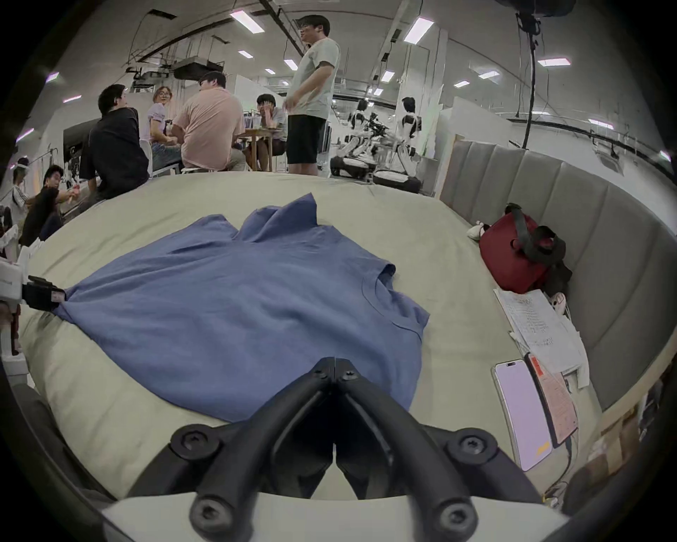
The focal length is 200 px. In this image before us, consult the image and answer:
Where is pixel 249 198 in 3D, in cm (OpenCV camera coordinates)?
(-26.4, -21.4, 53.3)

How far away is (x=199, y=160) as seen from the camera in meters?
1.125

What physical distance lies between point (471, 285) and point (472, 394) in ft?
0.755

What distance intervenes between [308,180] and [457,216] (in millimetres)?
655

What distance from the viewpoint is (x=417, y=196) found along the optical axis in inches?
34.58

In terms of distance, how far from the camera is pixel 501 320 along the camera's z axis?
0.267m

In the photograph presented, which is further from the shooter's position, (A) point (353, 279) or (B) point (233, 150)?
(B) point (233, 150)

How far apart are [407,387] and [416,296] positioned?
0.509 feet

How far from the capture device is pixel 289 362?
0.165 meters

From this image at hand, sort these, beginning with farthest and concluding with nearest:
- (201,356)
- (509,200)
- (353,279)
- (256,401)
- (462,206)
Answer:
(462,206)
(509,200)
(353,279)
(201,356)
(256,401)

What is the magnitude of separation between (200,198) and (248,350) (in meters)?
0.581

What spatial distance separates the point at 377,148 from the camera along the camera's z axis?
3.185 m

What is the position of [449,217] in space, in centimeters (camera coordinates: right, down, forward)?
(43.0, -20.8, 68.6)

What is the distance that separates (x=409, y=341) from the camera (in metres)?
0.205

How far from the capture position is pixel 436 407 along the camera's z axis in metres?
0.158

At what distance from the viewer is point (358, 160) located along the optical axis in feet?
11.059

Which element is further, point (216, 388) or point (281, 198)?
point (281, 198)

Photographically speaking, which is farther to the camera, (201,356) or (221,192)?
(221,192)

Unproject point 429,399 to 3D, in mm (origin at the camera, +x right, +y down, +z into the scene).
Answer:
(93, 131, 165)

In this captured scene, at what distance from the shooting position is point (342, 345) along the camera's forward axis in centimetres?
19.3

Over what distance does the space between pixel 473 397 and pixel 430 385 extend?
2.36 inches

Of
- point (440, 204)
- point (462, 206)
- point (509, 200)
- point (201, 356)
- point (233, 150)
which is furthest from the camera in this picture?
point (233, 150)

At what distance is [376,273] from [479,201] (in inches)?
24.88
